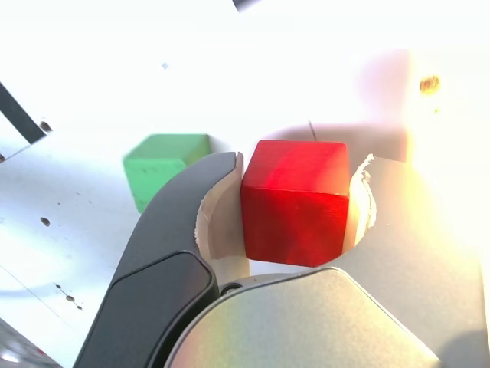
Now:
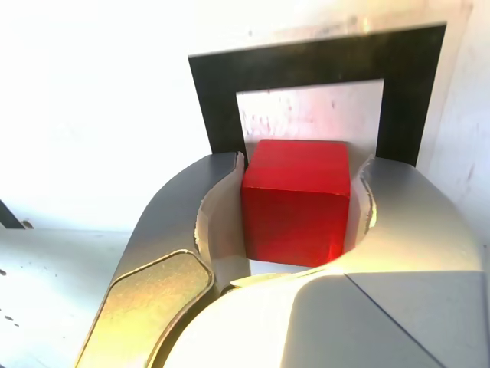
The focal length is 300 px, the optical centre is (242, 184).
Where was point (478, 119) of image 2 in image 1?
out of view
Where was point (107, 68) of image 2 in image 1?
out of view
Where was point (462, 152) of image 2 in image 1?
out of view
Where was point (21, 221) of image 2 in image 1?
[40, 125]
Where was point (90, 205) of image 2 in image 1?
[89, 56]
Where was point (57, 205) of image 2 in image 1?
[61, 76]
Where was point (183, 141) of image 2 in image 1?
out of view
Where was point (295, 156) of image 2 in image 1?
moved
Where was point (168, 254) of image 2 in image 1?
moved
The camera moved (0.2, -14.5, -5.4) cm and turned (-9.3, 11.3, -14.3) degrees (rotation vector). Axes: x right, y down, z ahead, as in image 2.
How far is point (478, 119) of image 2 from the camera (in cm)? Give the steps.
In image 1: out of view, so can't triangulate
Depth by eye ≈ 12.1 cm
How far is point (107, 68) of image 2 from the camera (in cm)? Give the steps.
In image 1: out of view, so can't triangulate
Depth by eye ≈ 13.7 cm
